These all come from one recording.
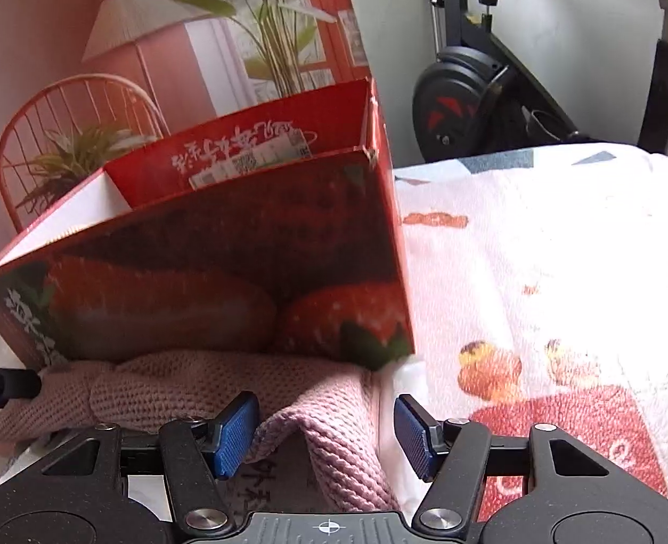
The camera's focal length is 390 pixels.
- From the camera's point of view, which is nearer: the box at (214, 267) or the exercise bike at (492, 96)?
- The box
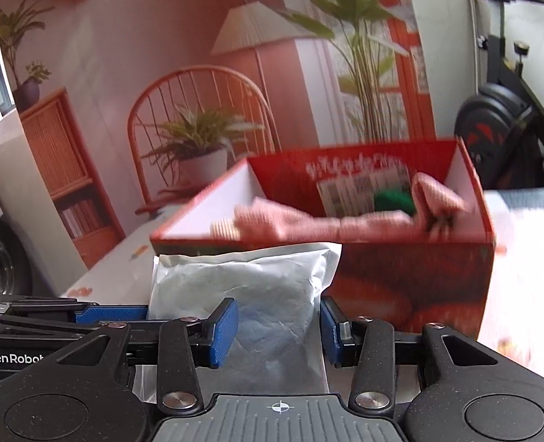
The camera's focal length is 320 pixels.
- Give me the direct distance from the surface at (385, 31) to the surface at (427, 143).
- About 633 mm
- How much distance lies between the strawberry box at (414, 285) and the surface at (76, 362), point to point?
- About 214 mm
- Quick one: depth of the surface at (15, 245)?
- About 1143 mm
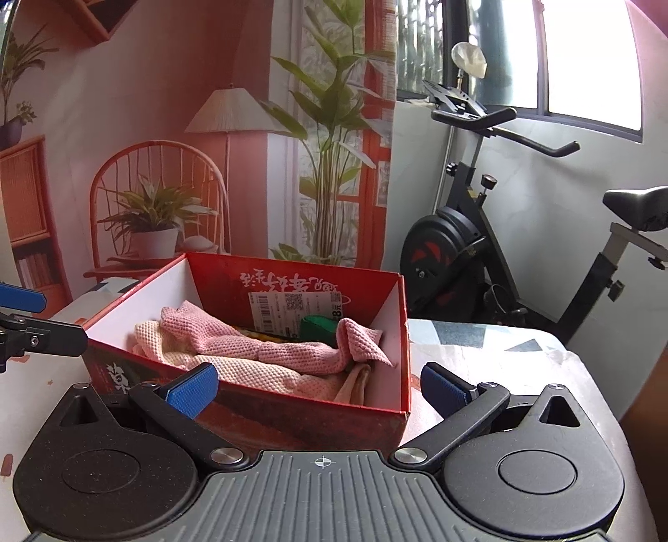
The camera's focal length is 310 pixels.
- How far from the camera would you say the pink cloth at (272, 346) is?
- About 328 mm
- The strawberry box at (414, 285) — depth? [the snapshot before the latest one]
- About 218 mm
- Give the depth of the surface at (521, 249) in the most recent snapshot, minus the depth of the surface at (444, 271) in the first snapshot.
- 755 mm
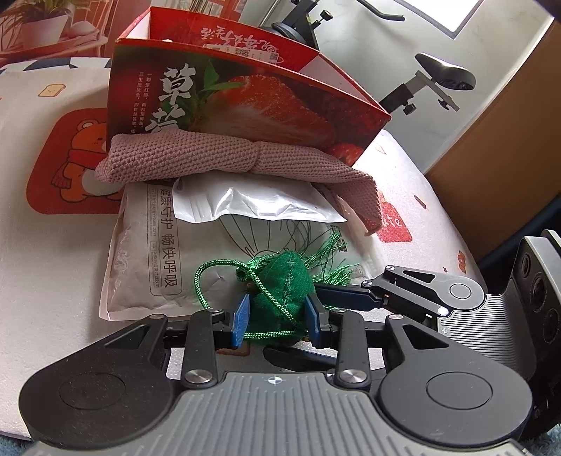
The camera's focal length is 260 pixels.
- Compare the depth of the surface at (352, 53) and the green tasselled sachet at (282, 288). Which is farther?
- The surface at (352, 53)
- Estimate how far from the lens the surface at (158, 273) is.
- About 167 mm
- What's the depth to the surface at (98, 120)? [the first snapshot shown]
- About 698 mm
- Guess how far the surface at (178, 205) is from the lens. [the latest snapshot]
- About 184 mm
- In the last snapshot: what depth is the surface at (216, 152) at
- About 203 mm
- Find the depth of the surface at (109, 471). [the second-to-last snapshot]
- About 42 mm
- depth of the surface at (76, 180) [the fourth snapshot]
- About 194 mm
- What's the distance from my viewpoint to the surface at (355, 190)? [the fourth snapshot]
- About 293 mm
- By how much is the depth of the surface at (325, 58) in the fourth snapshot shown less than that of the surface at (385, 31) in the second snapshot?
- 416 mm
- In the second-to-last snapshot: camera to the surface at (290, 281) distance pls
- About 412 mm
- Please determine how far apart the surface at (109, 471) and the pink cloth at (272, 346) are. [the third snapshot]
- About 287 mm
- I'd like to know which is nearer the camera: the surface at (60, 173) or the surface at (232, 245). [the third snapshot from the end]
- The surface at (232, 245)
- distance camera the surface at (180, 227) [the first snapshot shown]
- About 165 mm
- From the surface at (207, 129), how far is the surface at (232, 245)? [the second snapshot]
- About 684 mm
